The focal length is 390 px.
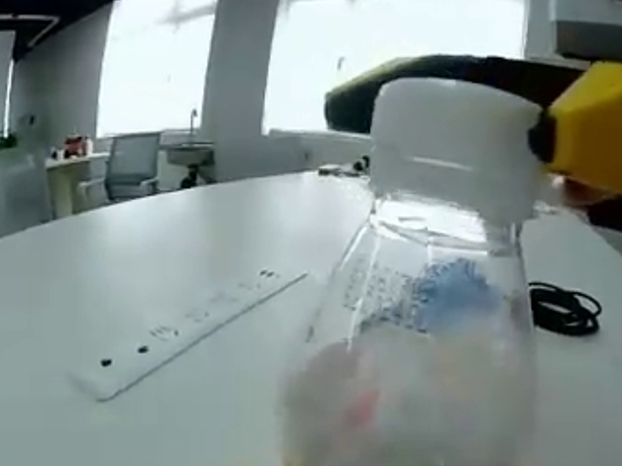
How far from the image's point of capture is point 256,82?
2.83 m

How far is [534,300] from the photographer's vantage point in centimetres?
41.0

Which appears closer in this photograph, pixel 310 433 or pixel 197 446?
pixel 310 433

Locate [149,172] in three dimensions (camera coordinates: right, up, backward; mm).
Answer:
(-1232, 490, -2771)

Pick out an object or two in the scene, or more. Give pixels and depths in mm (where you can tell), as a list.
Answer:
- clear plastic bottle (406, 424)
- white cap (452, 145): 54 mm
- coiled black cable (561, 307)
- white power strip (193, 330): 321 mm

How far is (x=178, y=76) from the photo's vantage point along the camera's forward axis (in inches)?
128.22

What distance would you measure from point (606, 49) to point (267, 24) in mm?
3041

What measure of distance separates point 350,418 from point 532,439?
0.21 metres

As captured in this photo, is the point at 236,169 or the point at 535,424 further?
the point at 236,169

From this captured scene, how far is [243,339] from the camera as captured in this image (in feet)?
1.03

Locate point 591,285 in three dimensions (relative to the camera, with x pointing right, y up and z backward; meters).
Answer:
(0.452, -0.069, -0.512)

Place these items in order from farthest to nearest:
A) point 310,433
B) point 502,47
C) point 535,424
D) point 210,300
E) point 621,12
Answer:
point 502,47
point 210,300
point 535,424
point 621,12
point 310,433

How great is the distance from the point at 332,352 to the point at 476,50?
2.58 metres

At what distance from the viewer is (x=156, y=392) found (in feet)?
0.77

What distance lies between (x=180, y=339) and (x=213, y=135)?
3007 millimetres

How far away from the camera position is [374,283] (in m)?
0.06

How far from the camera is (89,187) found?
260.7cm

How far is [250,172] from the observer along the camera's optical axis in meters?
2.98
